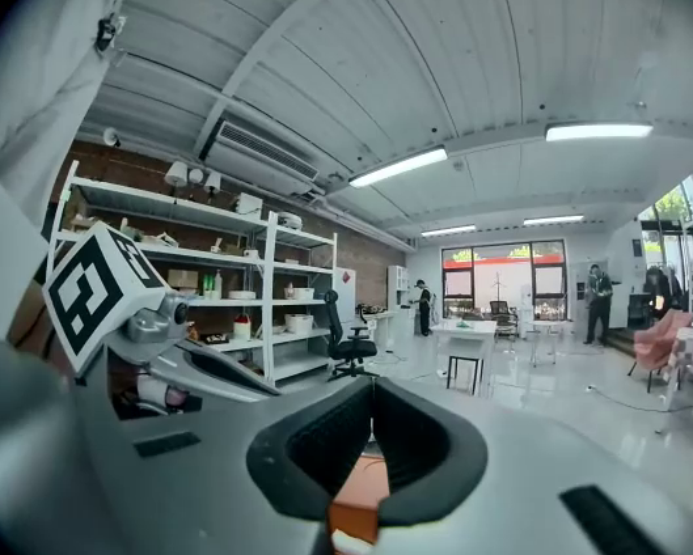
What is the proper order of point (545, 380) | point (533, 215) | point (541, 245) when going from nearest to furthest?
point (545, 380) < point (533, 215) < point (541, 245)

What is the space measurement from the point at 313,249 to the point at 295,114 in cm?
203.5

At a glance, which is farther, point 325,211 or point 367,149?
point 325,211

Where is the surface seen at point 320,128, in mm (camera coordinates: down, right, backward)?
(-1656, -333, -1917)

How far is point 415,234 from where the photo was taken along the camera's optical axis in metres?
5.074

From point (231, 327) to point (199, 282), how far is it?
675 mm

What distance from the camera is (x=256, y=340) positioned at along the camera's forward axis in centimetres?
198.3

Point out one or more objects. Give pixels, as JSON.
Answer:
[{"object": "orange box", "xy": [356, 494]}]

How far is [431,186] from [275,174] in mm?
2345

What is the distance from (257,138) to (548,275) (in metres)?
5.976

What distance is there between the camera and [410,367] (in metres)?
2.707

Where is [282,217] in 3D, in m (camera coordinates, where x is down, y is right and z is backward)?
(-0.711, -0.778, -2.296)

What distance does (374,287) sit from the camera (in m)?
4.652

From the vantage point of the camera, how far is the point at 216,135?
1563 millimetres

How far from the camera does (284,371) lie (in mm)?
2244

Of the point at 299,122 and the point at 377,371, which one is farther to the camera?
the point at 377,371

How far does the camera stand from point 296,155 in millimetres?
2348

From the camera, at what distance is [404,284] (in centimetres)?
530.8
